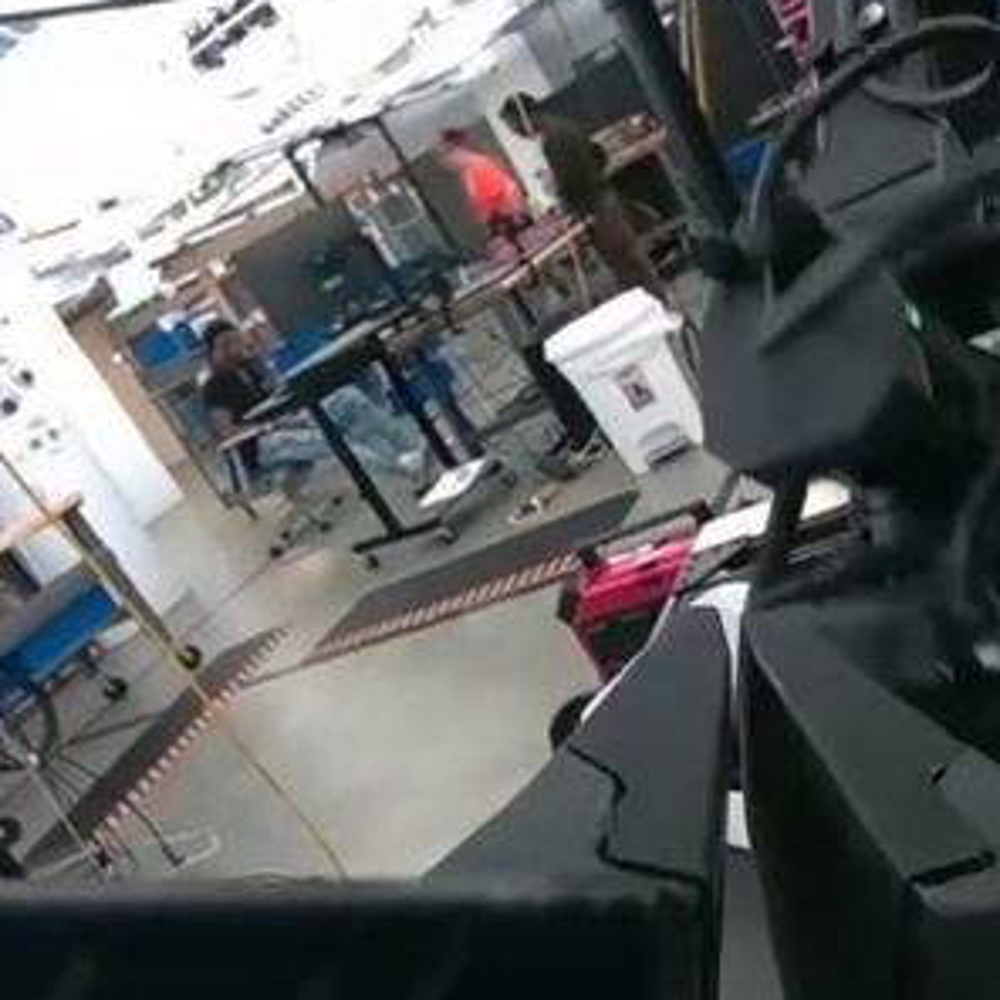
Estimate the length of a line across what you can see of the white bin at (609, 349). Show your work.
True size ≈ 59.7 cm
Edges: (595, 308), (678, 451)
Size in pixels = √((678 − 595)² + (451 − 308)²) = 165 px
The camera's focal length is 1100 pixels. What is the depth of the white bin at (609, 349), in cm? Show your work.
Depth = focal length × true size / size in pixels = 1100 × 59.7 / 165 = 398.0 cm
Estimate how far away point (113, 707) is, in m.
4.566
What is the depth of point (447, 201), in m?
5.443
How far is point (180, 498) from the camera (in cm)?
570.1
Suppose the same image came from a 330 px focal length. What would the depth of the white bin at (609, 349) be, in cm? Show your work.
Depth = focal length × true size / size in pixels = 330 × 59.7 / 165 = 119.4 cm
